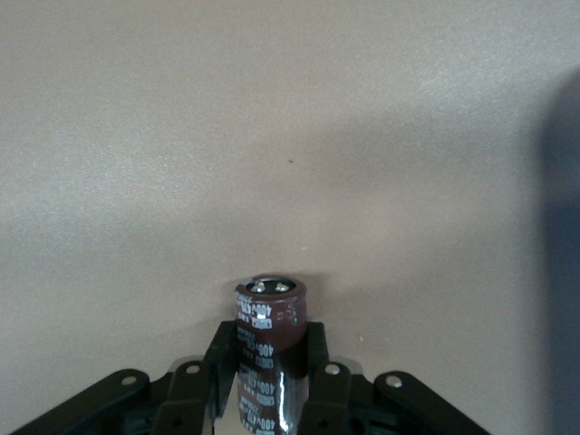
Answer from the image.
1. For the point at <258, 303> and the point at <408, 387>, how much farther from the camera is the first? Use a full sentence.
From the viewpoint, the point at <258, 303> is farther than the point at <408, 387> by approximately 3.3 cm.
